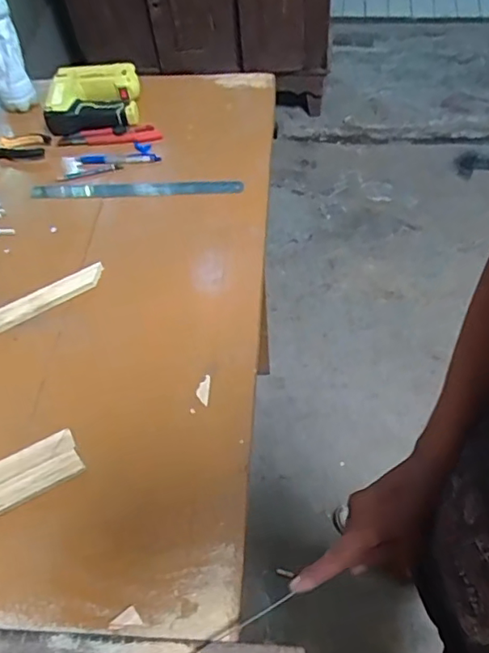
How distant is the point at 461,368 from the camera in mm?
458

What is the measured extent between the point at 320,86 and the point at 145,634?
231.0 centimetres

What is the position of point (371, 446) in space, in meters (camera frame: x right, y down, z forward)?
(0.335, 0.319, 1.401)

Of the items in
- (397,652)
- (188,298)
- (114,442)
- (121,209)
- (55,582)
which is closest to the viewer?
(55,582)

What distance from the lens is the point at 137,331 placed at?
70.6cm

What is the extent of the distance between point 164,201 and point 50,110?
270mm

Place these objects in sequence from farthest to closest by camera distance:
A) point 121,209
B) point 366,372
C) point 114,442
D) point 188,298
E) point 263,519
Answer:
point 366,372
point 263,519
point 121,209
point 188,298
point 114,442

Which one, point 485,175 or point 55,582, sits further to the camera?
point 485,175

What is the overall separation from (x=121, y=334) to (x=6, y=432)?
180mm

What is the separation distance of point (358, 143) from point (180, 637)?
7.152ft

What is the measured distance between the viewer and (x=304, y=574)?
1.481ft

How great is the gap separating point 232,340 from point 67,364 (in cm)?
20.3

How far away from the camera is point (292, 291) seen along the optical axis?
1817mm

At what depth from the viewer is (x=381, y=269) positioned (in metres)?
1.84

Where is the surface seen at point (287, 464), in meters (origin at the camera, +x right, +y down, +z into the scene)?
(0.111, 0.359, 1.368)

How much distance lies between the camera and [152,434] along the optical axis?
0.60 meters

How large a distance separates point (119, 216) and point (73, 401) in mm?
317

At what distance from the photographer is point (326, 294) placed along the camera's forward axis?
1798mm

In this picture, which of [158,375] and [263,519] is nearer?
[158,375]

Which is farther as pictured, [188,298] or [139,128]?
[139,128]

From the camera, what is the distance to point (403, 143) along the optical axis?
2.31 m

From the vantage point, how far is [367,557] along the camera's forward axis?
45.9 centimetres

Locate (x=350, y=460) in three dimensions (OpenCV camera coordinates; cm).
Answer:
(27.7, 35.1, 138.4)
